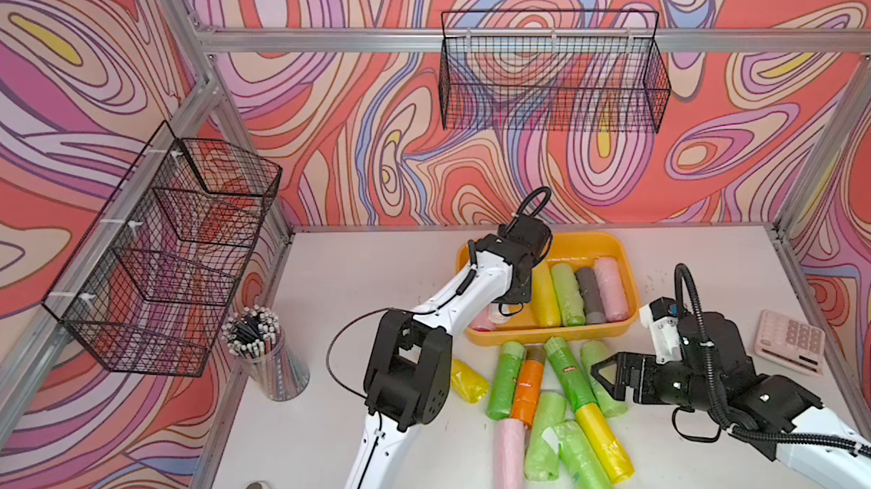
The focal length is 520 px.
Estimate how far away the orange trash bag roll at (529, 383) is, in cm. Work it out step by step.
True size ≈ 14.1 cm
Endpoints: (520, 421), (538, 345)
Apparent size = sqrt((538 - 520)^2 + (421 - 345)^2) = 78 px
Depth = focal length * true size / apparent size = 520 * 14.1 / 78 = 94.0 cm
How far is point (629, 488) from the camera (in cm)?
85.4
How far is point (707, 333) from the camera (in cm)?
59.5
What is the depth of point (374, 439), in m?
0.64
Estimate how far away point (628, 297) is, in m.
1.05
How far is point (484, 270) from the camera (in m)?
0.73
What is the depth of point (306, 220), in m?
1.24
